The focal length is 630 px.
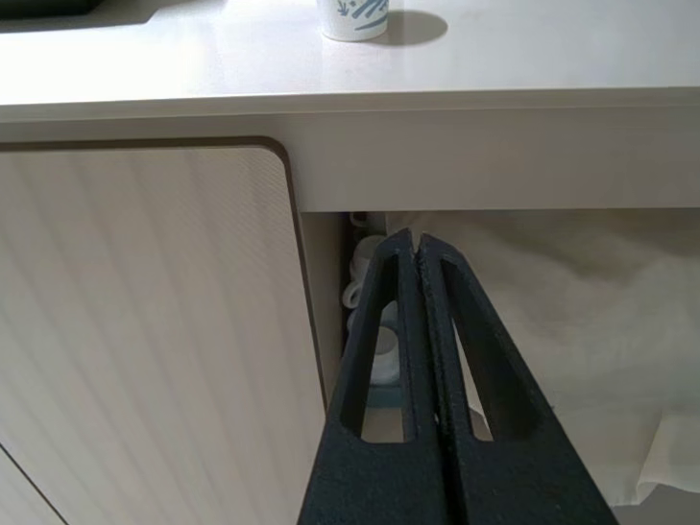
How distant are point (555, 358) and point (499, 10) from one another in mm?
399

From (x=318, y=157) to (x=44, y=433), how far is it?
50.6 centimetres

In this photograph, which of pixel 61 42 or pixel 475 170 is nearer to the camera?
pixel 475 170

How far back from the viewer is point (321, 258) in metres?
0.609

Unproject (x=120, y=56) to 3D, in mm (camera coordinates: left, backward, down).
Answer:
(181, -502, -163)

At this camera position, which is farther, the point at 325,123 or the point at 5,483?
the point at 5,483

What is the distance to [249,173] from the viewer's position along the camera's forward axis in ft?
1.529

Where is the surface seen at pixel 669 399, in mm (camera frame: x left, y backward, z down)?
(-385, -737, 165)

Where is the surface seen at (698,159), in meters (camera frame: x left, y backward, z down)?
(-0.253, -0.449, -0.075)

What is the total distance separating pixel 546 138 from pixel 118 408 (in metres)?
0.523

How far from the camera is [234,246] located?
0.515 meters

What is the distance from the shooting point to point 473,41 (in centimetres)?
47.9

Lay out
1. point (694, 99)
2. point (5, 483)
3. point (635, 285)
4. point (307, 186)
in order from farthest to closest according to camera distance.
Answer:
point (5, 483)
point (635, 285)
point (307, 186)
point (694, 99)

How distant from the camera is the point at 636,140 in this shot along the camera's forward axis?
0.441m

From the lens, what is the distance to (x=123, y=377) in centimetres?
64.6

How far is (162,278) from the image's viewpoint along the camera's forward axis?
21.48 inches

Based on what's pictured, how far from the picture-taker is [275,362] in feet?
2.003

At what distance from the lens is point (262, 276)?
536 mm

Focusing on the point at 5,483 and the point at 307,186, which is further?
the point at 5,483

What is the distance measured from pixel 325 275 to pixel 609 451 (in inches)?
16.15

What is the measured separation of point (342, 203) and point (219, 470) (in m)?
0.427

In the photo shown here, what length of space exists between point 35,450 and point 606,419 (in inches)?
27.43

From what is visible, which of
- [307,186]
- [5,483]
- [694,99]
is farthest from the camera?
[5,483]
